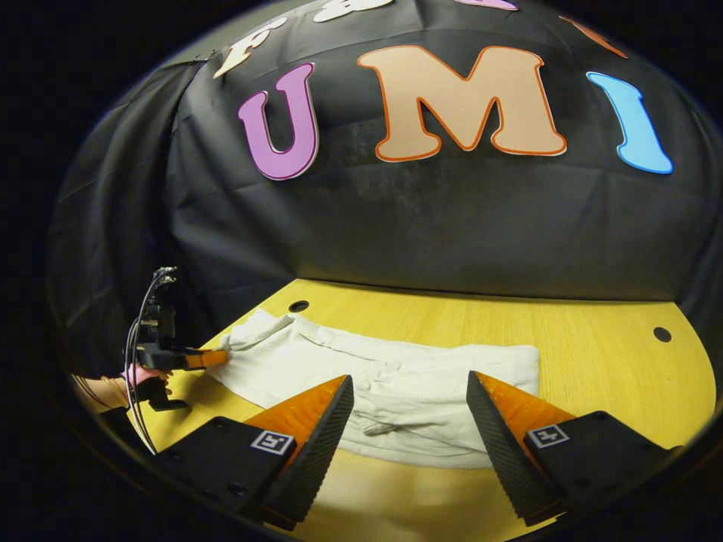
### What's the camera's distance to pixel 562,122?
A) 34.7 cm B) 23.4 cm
B

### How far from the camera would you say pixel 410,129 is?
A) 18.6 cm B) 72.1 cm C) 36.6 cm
C

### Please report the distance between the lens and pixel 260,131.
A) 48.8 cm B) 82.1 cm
A

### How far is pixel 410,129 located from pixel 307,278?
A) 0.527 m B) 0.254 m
A

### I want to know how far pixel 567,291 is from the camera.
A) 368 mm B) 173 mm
A

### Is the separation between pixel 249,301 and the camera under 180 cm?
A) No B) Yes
B

